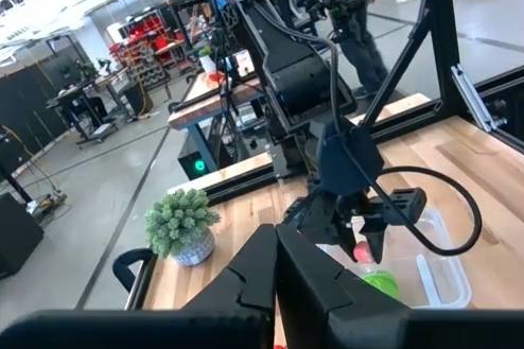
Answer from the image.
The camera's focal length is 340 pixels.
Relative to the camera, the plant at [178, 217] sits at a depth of 61 cm.
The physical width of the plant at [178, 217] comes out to 13 cm.
